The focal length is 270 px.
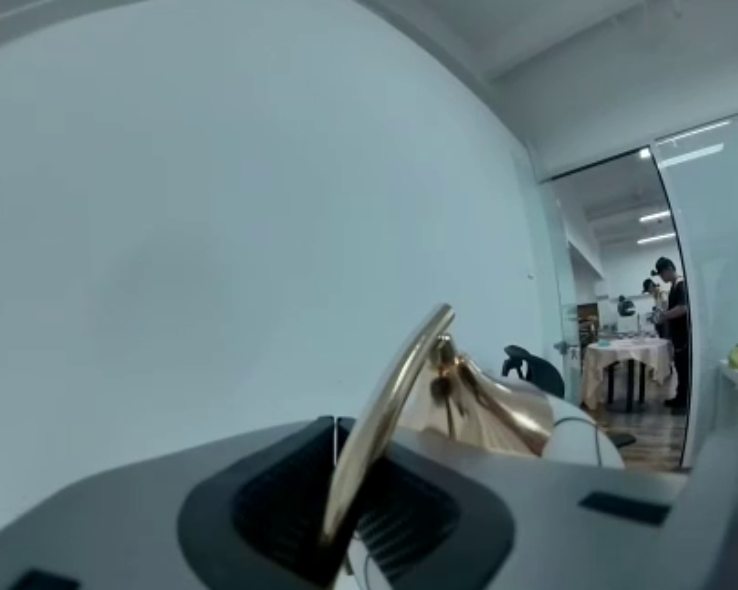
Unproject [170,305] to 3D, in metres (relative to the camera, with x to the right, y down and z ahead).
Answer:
(-0.316, 0.021, 0.375)

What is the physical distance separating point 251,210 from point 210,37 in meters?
0.47

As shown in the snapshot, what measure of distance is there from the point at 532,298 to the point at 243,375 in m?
1.50

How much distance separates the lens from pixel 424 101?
0.98 meters

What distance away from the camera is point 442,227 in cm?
91.4

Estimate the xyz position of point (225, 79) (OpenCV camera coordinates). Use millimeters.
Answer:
(-305, -481, 456)

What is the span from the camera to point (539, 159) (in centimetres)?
192.7

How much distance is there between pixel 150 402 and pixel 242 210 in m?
0.37

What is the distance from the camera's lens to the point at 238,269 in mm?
459

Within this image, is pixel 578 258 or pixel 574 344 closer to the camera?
pixel 574 344

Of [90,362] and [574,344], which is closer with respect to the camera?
[90,362]

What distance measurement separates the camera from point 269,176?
51.5 centimetres

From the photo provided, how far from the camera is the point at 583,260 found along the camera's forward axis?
13.470ft

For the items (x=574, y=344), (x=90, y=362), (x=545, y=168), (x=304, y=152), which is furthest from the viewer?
(x=545, y=168)

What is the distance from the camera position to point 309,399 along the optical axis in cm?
52.7

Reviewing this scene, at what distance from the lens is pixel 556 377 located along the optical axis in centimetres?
68.5

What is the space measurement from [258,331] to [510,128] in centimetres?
219.1
